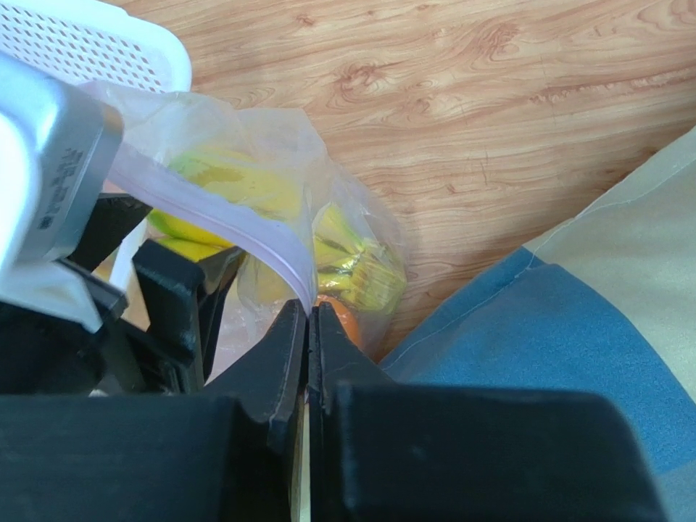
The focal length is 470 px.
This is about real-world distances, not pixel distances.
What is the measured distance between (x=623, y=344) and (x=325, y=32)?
1.081 feet

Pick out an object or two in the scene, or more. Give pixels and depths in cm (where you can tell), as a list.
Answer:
- checked pillow (610, 359): 25.1 cm
- bag (354, 217)
- wooden table (502, 109): 39.9 cm
- pale zip strip (207, 212)

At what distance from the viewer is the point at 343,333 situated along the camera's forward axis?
0.12 m

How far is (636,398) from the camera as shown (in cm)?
24.4

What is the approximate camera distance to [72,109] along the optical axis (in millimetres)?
98

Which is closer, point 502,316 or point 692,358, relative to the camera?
point 692,358

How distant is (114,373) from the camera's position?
158 mm

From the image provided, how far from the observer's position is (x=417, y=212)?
1.319 feet

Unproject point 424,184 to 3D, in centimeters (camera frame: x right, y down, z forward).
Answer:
(6.3, -6.5, 40.2)

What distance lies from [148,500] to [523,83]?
1.419ft

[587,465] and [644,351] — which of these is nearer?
[587,465]

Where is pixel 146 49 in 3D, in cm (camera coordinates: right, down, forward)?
(-14.3, -15.0, 31.8)

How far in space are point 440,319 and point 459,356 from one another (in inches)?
2.31

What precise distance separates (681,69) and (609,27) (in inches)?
2.53

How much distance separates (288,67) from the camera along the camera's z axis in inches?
16.06

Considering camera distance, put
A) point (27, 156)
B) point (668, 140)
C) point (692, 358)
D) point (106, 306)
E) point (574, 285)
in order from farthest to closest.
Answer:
point (668, 140)
point (574, 285)
point (692, 358)
point (106, 306)
point (27, 156)

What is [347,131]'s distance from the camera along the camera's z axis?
40.5 centimetres

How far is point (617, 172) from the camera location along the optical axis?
395 mm
